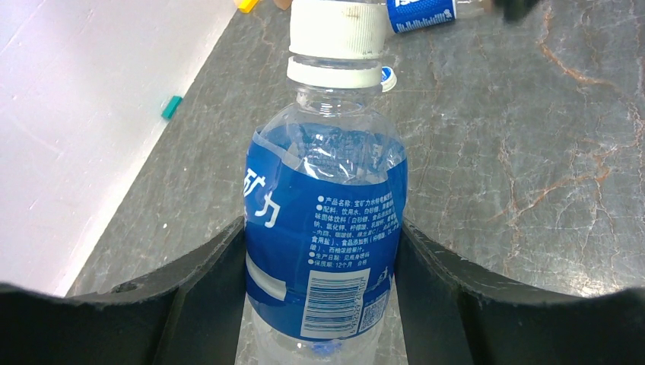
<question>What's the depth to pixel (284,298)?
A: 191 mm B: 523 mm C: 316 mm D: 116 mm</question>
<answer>D: 116 mm</answer>
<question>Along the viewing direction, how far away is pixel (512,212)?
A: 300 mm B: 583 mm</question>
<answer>A: 300 mm</answer>
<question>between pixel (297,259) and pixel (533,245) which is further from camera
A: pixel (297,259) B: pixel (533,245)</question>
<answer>B: pixel (533,245)</answer>
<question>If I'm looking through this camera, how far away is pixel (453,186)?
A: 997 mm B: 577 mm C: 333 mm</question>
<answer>C: 333 mm</answer>
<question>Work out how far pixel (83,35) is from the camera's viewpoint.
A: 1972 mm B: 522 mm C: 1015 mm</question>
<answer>B: 522 mm</answer>
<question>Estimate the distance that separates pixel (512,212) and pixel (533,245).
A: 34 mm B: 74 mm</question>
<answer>A: 34 mm</answer>
